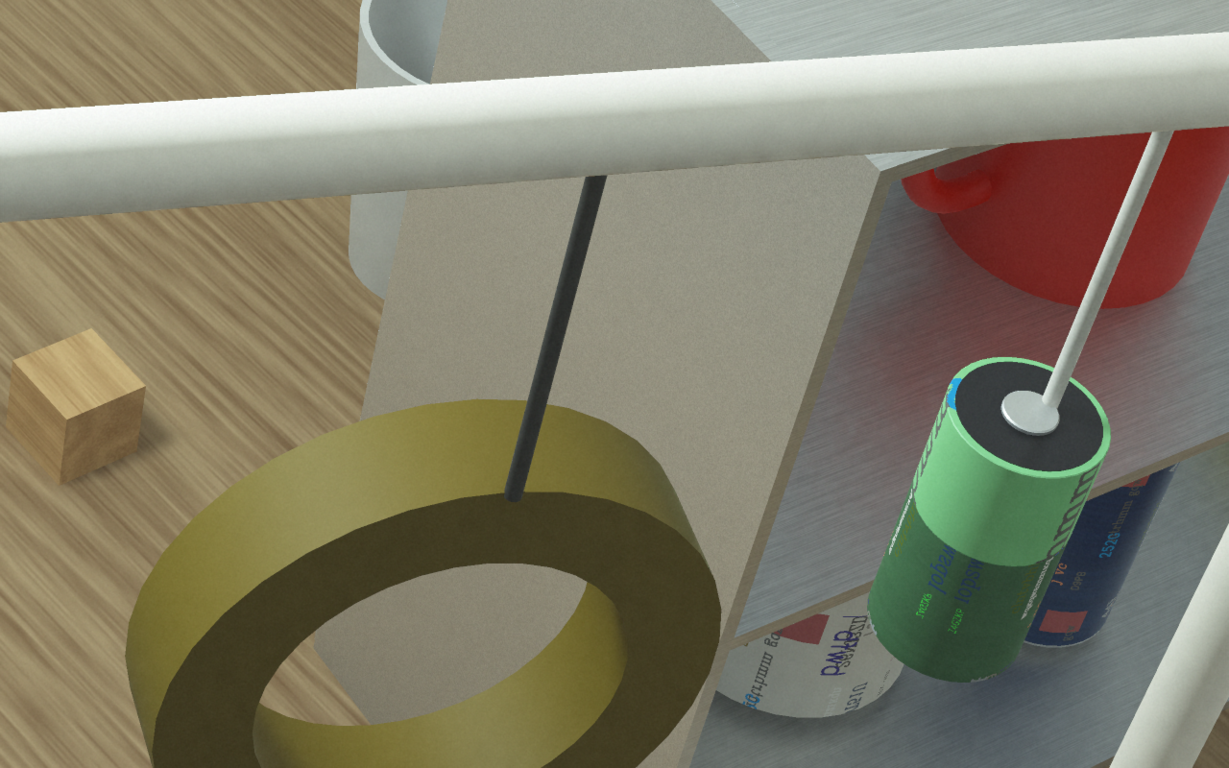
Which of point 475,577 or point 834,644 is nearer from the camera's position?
point 475,577

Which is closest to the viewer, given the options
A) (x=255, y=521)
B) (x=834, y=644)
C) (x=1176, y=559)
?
(x=255, y=521)

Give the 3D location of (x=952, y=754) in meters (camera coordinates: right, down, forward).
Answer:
(0.110, 0.121, 1.037)

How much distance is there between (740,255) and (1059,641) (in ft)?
1.143

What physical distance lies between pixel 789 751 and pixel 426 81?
0.935 ft

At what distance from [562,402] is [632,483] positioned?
0.826 feet

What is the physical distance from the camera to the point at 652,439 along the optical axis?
2.699ft

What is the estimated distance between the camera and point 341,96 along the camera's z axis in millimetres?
500

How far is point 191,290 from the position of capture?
1.128 m

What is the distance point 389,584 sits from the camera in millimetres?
589

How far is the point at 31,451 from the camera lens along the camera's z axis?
1.054 m

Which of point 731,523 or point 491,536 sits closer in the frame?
point 491,536

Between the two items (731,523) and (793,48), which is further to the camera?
(731,523)

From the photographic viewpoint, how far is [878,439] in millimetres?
894

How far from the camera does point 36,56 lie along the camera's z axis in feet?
3.943

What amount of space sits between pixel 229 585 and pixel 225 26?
683 mm

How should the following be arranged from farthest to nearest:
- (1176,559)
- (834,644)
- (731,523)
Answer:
(1176,559)
(834,644)
(731,523)

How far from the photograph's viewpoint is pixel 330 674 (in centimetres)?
101.4

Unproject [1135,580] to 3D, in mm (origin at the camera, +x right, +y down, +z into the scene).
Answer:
(182, 69, 1112)

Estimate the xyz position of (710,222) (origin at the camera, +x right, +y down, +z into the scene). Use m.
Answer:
(0.023, -0.039, 0.774)

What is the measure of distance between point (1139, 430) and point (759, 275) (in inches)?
7.83

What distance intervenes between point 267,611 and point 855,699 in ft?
1.544

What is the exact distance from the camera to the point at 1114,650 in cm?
108.5
